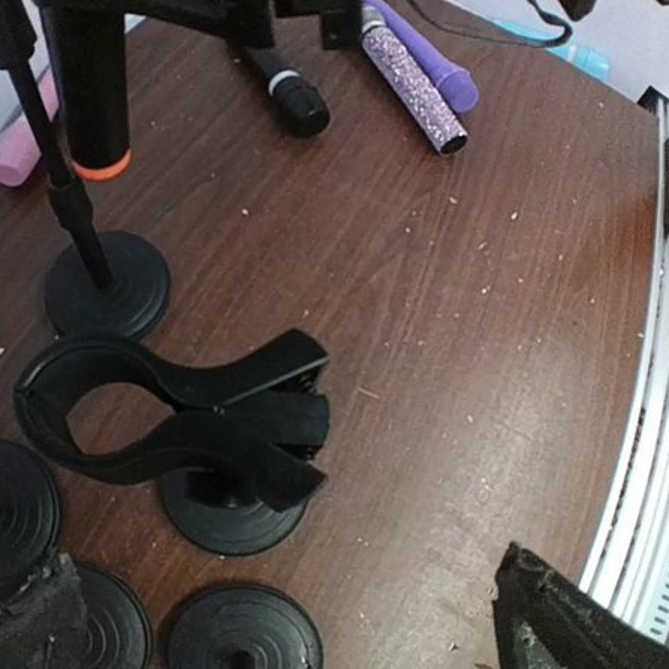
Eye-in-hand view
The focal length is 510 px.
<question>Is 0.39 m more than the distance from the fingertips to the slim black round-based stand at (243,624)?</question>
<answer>yes</answer>
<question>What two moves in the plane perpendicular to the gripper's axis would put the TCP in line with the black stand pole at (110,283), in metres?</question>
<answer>0.146 m to the left / 0.045 m down</answer>
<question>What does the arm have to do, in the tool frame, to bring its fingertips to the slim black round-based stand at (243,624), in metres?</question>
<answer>0.031 m to the left / 0.224 m down / 0.128 m forward</answer>
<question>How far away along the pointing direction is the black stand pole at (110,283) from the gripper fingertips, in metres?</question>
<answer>0.308 m</answer>
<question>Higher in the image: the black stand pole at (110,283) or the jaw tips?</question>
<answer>the black stand pole at (110,283)</answer>
